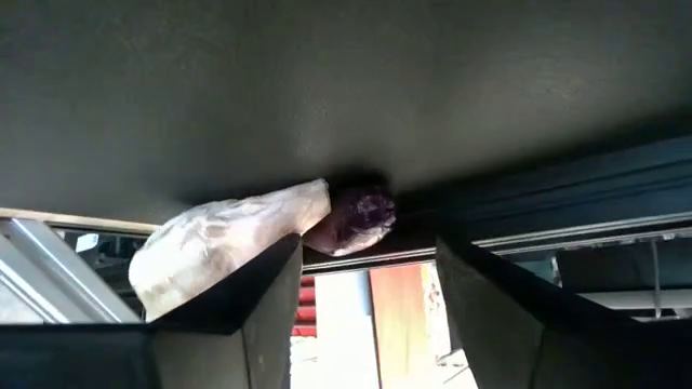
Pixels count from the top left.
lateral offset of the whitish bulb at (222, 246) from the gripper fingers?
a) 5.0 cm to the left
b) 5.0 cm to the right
a
